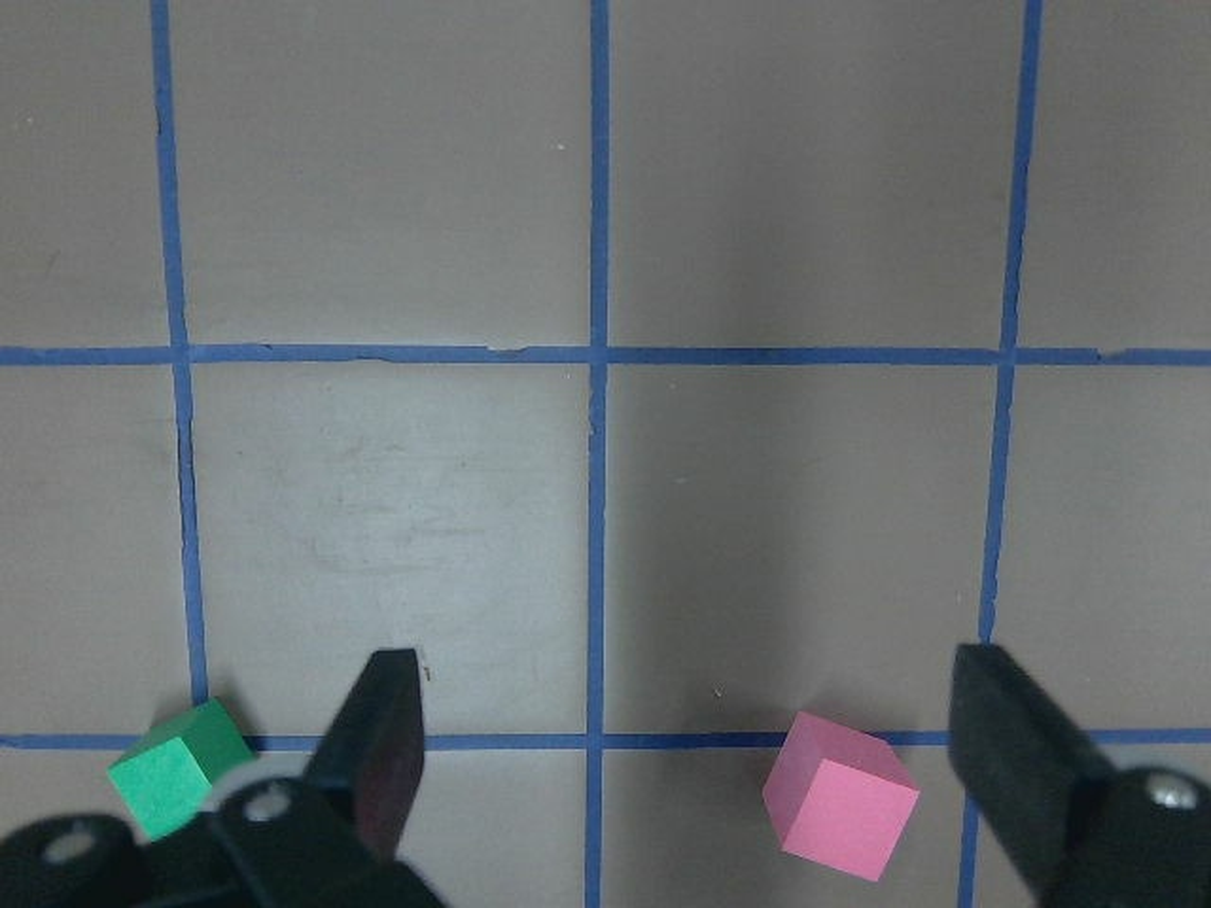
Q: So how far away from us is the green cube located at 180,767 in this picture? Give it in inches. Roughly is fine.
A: 19 inches
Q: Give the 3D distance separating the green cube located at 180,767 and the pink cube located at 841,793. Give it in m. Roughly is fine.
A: 0.36 metres
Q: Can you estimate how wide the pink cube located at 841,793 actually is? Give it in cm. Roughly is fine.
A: 8 centimetres
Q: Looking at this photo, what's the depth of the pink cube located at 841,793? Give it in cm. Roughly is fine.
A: 49 centimetres
